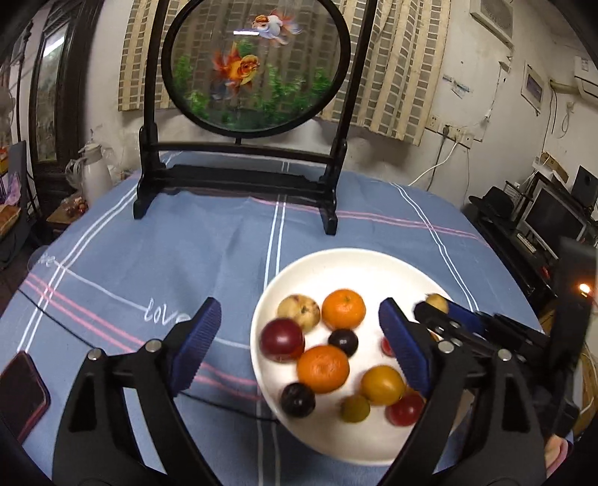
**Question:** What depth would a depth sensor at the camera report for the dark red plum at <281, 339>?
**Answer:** Approximately 17 centimetres.

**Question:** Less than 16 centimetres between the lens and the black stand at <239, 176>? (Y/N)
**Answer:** N.

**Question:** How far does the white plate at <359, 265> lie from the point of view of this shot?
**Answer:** Approximately 29 centimetres.

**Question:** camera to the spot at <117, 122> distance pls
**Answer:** Approximately 83 centimetres.

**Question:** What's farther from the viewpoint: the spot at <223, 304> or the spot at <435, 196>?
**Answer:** The spot at <435, 196>.

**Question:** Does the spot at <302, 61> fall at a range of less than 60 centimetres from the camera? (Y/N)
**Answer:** Y.

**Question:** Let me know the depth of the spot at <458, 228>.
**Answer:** Approximately 45 centimetres.

